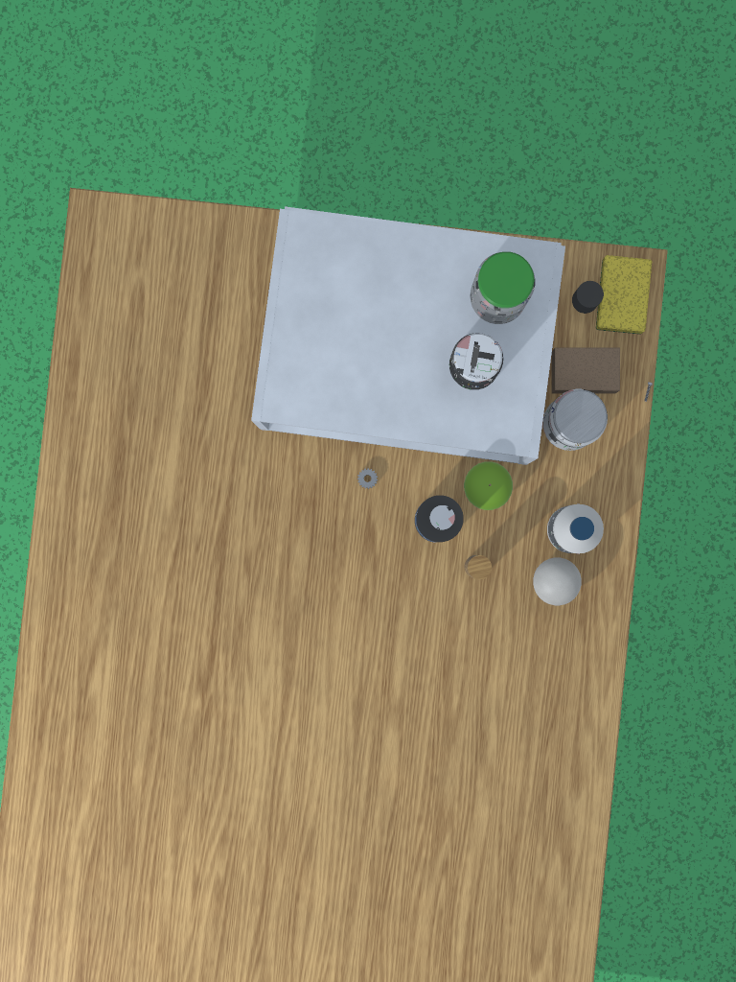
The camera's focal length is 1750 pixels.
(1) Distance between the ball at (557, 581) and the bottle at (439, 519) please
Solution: 0.24 m
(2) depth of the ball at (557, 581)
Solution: 2.31 m
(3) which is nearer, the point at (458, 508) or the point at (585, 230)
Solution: the point at (458, 508)
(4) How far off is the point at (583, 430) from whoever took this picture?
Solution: 2.25 m
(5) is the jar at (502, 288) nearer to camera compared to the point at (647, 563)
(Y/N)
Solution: Y
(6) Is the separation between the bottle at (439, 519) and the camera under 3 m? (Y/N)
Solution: Y
